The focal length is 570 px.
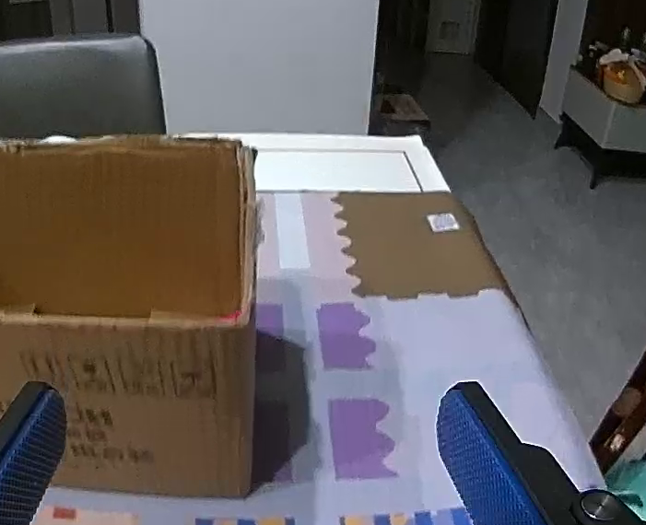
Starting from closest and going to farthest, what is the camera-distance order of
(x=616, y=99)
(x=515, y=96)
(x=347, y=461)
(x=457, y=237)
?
1. (x=347, y=461)
2. (x=457, y=237)
3. (x=616, y=99)
4. (x=515, y=96)

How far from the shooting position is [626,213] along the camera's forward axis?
2.046 meters

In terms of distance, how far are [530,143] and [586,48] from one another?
0.519m

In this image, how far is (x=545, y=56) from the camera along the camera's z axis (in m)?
2.540

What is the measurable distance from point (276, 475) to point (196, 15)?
48.36 inches

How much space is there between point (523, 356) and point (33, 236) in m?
0.359

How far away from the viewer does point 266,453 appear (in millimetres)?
331

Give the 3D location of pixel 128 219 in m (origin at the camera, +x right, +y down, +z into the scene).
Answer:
(-0.121, -0.026, 0.340)

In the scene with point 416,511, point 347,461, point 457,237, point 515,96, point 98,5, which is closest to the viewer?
point 416,511

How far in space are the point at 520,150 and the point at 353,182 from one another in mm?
2017

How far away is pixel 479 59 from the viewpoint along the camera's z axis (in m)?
3.329

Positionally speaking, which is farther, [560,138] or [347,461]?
[560,138]

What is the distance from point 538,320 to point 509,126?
4.453ft

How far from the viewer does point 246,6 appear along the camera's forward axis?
127.4 cm

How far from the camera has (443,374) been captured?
0.392m

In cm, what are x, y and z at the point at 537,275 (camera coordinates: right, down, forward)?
(67.6, 4.8, 170.0)

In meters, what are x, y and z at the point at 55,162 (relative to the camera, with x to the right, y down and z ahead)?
(-0.159, -0.059, 0.309)

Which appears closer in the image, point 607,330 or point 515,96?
point 607,330

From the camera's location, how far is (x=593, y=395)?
1.328 m

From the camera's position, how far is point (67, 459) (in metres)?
0.265

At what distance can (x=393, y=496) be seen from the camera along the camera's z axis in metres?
0.313

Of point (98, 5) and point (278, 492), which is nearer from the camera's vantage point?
point (278, 492)

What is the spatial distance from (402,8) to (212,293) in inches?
136.95
